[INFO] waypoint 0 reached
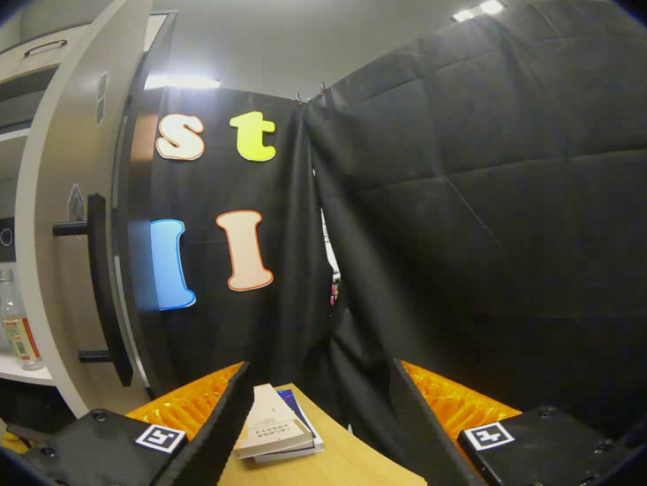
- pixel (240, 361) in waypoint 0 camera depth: 88 cm
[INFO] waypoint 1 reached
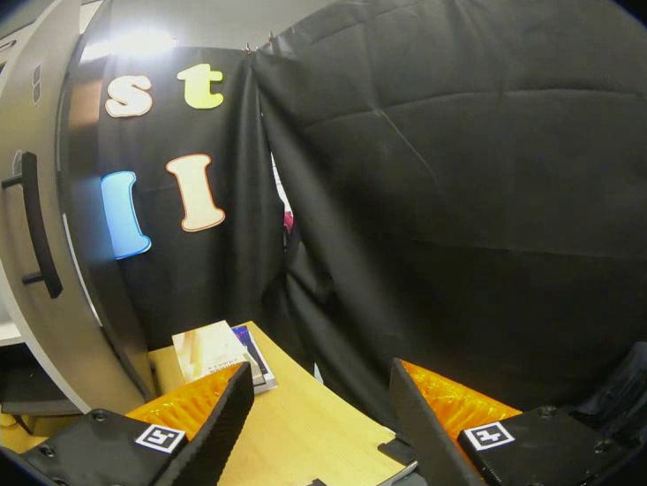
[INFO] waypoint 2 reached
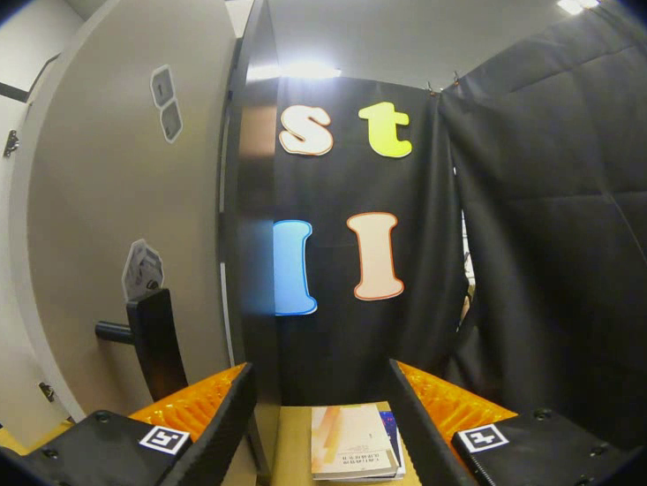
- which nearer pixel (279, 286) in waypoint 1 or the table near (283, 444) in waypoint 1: the table near (283, 444) in waypoint 1
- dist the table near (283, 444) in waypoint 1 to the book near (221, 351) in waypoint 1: 30 cm
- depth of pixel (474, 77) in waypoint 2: 75 cm
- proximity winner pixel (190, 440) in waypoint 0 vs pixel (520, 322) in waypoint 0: pixel (190, 440) in waypoint 0
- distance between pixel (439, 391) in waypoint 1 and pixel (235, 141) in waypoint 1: 118 cm
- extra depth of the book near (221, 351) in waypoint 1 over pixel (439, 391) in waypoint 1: 52 cm
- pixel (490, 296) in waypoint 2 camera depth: 75 cm
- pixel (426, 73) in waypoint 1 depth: 51 cm
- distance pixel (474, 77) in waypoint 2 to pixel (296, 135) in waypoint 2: 72 cm
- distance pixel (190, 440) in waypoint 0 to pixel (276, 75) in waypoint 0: 170 cm
